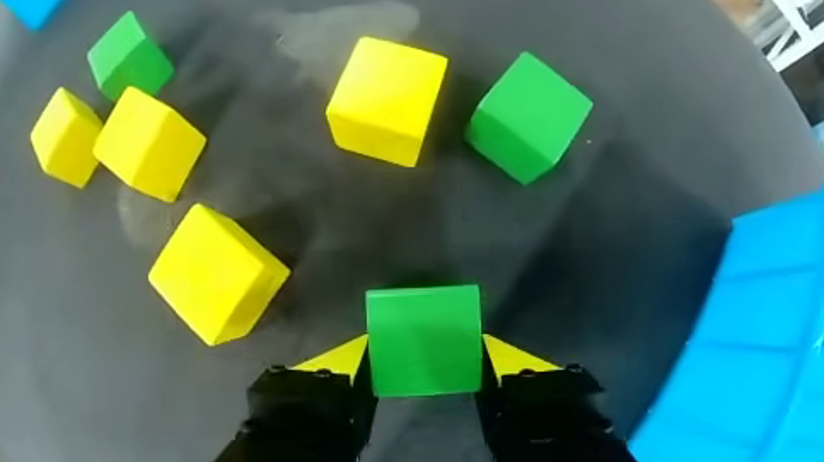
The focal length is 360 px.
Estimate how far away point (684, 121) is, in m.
0.145
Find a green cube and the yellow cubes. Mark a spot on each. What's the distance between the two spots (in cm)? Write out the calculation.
Green cube: at (423, 326), depth ≈ 8.7 cm
Yellow cubes: at (386, 99), depth ≈ 9.8 cm
Difference in the image plane ≈ 6.1 cm
Depth difference = 9.8 - 8.7 = 1.1 cm
Total distance = sqrt(difference in the image plane^2 + depth difference^2) = sqrt(6.1^2 + 1.1^2) = 6.2 cm
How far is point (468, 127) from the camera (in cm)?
11.9
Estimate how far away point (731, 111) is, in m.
0.153
